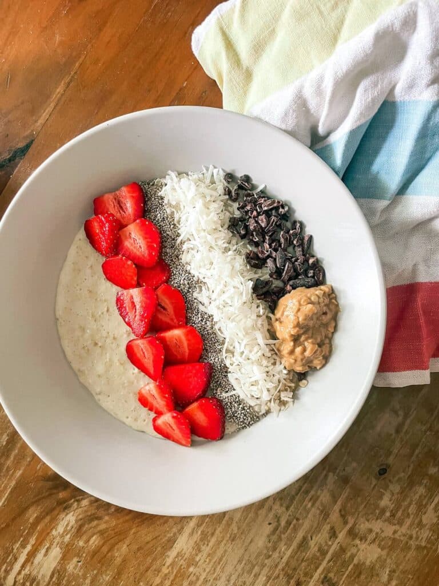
Tell me how wide the shredded coconut is. [cm]
3.7 centimeters
Tell me how wide the peanut butter dollop is. [cm]
3.3 centimeters
Tell me how wide the sliced strawberry @ (122,203) is. [cm]
2.2 centimeters
Tell me how wide the cocoa nib pile is. [cm]
3.5 centimeters
What length does the cocoa nib pile have in cm?
7.3 centimeters
